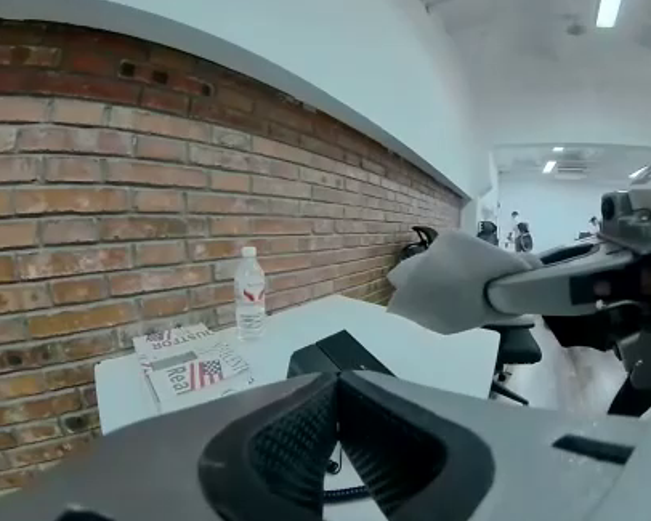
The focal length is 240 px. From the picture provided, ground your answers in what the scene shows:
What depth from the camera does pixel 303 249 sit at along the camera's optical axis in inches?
32.72

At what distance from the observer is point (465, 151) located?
6.990 ft

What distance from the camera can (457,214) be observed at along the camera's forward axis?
2.600 metres

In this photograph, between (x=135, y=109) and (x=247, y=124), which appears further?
(x=247, y=124)

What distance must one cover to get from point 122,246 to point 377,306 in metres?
0.764

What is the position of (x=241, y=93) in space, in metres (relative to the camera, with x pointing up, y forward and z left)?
(0.465, 0.578, 0.238)

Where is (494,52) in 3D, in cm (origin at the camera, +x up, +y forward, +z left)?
(242.5, 190.8, -195.4)

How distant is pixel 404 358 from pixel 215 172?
25.20 inches

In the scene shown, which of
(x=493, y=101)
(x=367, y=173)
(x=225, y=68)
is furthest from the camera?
(x=493, y=101)

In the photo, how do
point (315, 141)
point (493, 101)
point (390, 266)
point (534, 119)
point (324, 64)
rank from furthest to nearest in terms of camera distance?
point (493, 101)
point (534, 119)
point (390, 266)
point (315, 141)
point (324, 64)

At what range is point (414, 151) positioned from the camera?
3.735ft

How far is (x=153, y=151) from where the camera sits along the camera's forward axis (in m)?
0.447

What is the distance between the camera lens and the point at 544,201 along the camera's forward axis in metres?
3.450

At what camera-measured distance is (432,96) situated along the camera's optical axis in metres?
1.320

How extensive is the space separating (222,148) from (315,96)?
32.9 cm

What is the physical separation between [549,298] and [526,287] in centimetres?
1.7

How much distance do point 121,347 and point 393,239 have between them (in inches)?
50.54

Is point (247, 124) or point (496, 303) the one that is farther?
point (247, 124)

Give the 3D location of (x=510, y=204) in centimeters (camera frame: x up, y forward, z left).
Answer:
(106.9, 390.2, -355.4)

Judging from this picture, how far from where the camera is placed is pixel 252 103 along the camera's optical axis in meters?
0.610

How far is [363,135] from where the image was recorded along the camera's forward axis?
1021mm

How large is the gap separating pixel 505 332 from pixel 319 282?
1.064 metres
